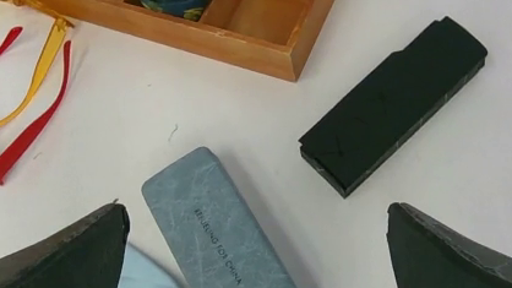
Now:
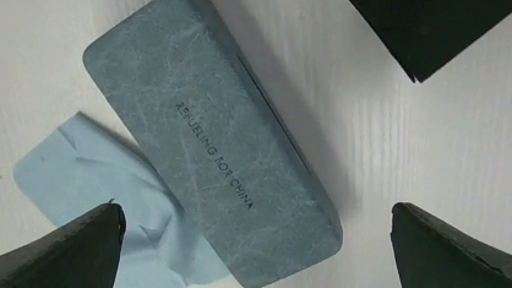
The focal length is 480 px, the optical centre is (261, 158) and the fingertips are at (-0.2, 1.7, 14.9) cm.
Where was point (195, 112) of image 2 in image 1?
[206, 214]
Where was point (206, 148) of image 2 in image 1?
[211, 239]
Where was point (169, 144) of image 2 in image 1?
[186, 237]
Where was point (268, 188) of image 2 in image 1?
[252, 266]
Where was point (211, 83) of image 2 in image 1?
[217, 196]
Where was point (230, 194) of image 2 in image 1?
[225, 273]
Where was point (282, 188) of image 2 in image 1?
[262, 265]
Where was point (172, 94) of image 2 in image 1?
[192, 204]
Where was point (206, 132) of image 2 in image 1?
[211, 228]
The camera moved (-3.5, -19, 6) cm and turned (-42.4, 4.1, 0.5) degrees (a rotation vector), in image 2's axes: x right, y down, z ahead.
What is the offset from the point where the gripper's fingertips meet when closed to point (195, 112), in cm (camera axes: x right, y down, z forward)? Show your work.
Match in image 1: (206, 214)
Lens distortion: small
Without the rotation = (206, 214) rotated by (42.4, -4.1, -0.5) degrees = (151, -189)
Shift in y = -189 - 112 = -301 px
Pixels from centre = -189 - 158 = -347 px
Depth = (focal length * move down - pixels from centre * move ahead) / shift = (480 * (-19) - (-347) * 6) / (-301) = (-9120 - (-2082)) / (-301) = -7038 / (-301) = 23.4 cm
Right of the camera = (x - centre x) * depth / focal length = (195 - 261) * 23.4 / 480 = -3.2 cm
Down from the camera = (y - centre y) * depth / focal length = (112 - 158) * 23.4 / 480 = -2.2 cm
Offset = (right, down, depth) - fingertips = (-3.2, -2.2, 23.4) - (-0.2, 1.7, 14.9) = (-3.0, -3.9, 8.5) cm
Is that point where the fingertips would close? no
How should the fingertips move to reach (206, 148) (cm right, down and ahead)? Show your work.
Match in image 1: (211, 239)
Lens distortion: small
Without the rotation = (211, 239) rotated by (42.4, -4.1, -0.5) degrees = (161, -152)
Shift in y = -152 - 148 = -300 px
Pixels from centre = -152 - 158 = -310 px
Depth = (focal length * move down - pixels from centre * move ahead) / shift = (480 * (-19) - (-310) * 6) / (-300) = (-9120 - (-1860)) / (-300) = -7260 / (-300) = 24.2 cm
Right of the camera = (x - centre x) * depth / focal length = (206 - 261) * 24.2 / 480 = -2.8 cm
Down from the camera = (y - centre y) * depth / focal length = (148 - 158) * 24.2 / 480 = -0.5 cm
Offset = (right, down, depth) - fingertips = (-2.8, -0.5, 24.2) - (-0.2, 1.7, 14.9) = (-2.6, -2.2, 9.3) cm
Is that point where the fingertips would close? no
